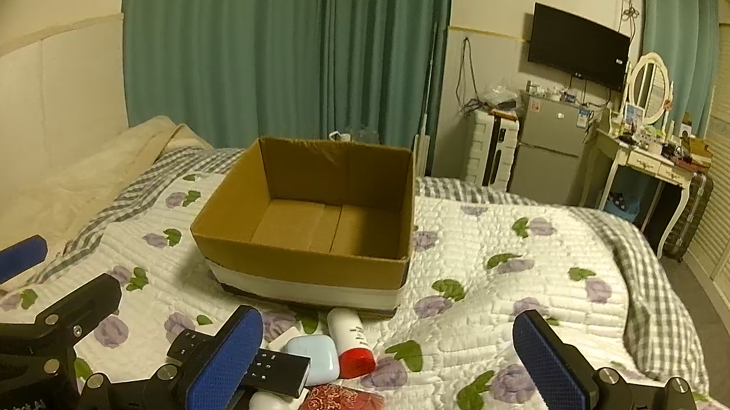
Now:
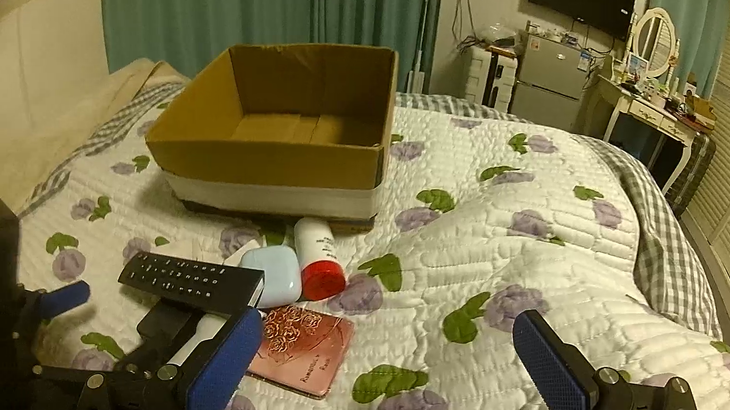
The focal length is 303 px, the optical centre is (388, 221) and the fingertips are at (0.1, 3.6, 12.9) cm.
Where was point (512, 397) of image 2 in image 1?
out of view
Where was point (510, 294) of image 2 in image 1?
[510, 372]
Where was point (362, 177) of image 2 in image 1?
[389, 281]
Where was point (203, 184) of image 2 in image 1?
[246, 276]
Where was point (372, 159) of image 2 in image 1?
[399, 269]
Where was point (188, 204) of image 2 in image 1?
[228, 287]
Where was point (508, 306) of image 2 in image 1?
[509, 382]
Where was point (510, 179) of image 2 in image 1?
[513, 267]
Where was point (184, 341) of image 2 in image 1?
out of view
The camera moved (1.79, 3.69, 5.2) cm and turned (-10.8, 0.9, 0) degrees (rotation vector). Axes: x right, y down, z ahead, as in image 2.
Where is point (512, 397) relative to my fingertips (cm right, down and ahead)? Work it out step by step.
Match in image 1: out of view, so can't triangulate
Depth ≈ 13.8 cm
Right of the camera ≈ 6.9 cm
Down from the camera ≈ 9.8 cm
From the fingertips = (right, down, depth) - fingertips = (6.9, 9.8, 13.8) - (0.1, 3.6, 12.9) = (6.8, 6.2, 0.9) cm
Between the fingers? no
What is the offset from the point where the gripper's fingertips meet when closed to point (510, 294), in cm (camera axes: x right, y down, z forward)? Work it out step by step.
Match in image 1: (510, 372)
Lens distortion: too large to triangulate
Depth ≈ 19.5 cm
Right of the camera ≈ 8.5 cm
Down from the camera ≈ 5.1 cm
From the fingertips = (right, down, depth) - fingertips = (8.5, 5.1, 19.5) - (0.1, 3.6, 12.9) = (8.4, 1.5, 6.6) cm
Between the fingers? no
